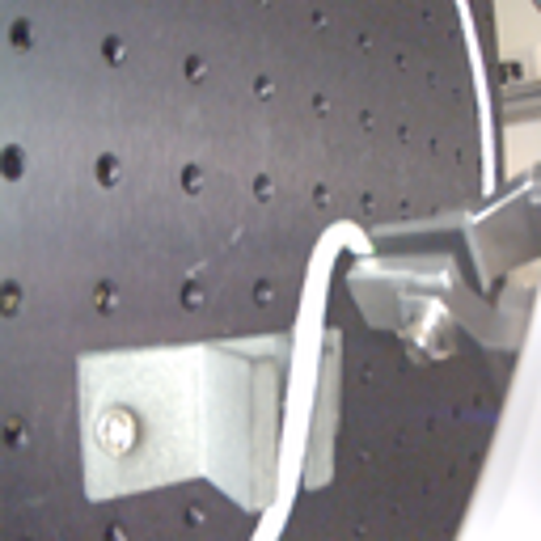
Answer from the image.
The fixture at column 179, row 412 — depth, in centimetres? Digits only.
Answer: 11.5
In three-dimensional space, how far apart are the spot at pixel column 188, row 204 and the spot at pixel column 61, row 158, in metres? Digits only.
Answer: 0.036
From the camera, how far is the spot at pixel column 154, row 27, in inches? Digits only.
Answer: 4.4
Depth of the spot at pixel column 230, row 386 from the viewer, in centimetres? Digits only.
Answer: 10.7
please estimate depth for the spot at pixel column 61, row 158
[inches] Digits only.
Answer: 3.9
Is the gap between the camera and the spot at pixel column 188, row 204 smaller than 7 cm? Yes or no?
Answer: No.
